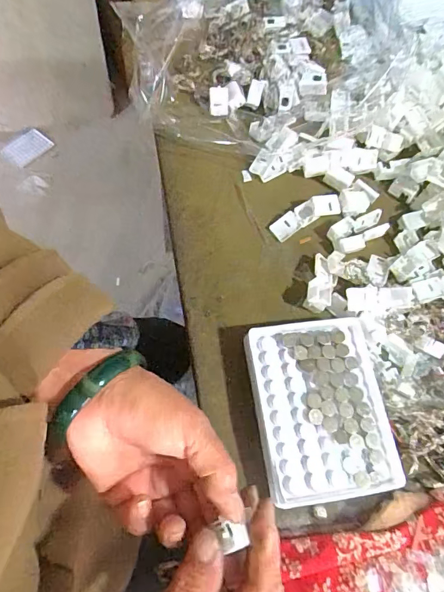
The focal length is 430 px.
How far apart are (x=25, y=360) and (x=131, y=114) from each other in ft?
3.774

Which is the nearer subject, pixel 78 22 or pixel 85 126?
pixel 78 22

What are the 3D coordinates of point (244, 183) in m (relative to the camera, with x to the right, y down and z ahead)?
(0.023, -0.113, 0.429)

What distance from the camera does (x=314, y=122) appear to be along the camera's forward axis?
44.7cm

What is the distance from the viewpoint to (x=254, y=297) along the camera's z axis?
1.247 feet

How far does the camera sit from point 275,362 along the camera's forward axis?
335 millimetres

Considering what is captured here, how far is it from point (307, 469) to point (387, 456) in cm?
6.1

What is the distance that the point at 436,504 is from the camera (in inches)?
12.30

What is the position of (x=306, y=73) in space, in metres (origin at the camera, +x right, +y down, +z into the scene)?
(0.087, -0.228, 0.439)

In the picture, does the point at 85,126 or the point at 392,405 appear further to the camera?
the point at 85,126

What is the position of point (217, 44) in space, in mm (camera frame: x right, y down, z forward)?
(-5, -287, 489)

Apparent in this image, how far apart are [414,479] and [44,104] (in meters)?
1.258

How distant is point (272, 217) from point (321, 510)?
0.834 feet

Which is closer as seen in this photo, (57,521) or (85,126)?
(57,521)

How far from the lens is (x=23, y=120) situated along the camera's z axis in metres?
1.202

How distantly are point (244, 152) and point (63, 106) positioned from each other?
0.979m

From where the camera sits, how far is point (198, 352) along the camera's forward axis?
0.352m

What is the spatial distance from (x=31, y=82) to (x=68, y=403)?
1.151 m

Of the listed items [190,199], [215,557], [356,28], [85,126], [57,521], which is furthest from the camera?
[85,126]

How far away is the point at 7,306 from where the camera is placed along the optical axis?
0.795 feet

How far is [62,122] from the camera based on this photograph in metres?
1.233

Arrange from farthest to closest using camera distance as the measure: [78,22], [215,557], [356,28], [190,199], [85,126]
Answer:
[85,126]
[78,22]
[356,28]
[190,199]
[215,557]

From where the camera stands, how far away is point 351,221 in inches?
16.05
